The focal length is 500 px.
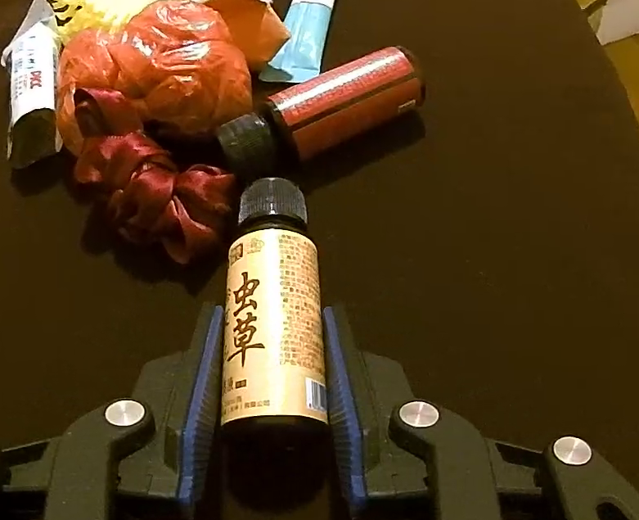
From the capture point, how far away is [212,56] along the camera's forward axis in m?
0.146

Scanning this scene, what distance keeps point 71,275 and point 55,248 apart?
1.4 centimetres

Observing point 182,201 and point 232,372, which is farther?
point 182,201

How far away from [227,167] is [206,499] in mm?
98

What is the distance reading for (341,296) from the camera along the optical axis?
0.457ft

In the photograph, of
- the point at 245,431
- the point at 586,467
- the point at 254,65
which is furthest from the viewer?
the point at 254,65

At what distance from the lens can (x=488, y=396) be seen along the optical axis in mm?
121

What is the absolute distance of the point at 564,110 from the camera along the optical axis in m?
0.169

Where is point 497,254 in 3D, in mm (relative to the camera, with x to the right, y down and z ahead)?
(52, -1, 142)

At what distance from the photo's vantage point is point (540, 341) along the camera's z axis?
12.7 cm

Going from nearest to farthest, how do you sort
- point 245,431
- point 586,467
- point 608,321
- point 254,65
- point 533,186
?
point 586,467 → point 245,431 → point 608,321 → point 533,186 → point 254,65

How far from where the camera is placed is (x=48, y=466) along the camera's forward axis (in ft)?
0.222

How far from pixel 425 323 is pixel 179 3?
0.130 metres

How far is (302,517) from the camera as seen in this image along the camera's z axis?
0.110m

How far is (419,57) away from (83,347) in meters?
0.163

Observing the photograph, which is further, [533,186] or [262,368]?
[533,186]

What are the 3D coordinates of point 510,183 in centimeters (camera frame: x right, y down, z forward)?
(6.2, -2.3, 15.4)

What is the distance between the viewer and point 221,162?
6.29 inches

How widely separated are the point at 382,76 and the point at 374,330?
8.0cm

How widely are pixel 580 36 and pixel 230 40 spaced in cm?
15.8

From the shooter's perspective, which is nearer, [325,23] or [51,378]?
[51,378]

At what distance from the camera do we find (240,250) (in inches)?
4.88

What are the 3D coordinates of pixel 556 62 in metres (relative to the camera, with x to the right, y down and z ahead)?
(0.102, -0.079, 0.184)
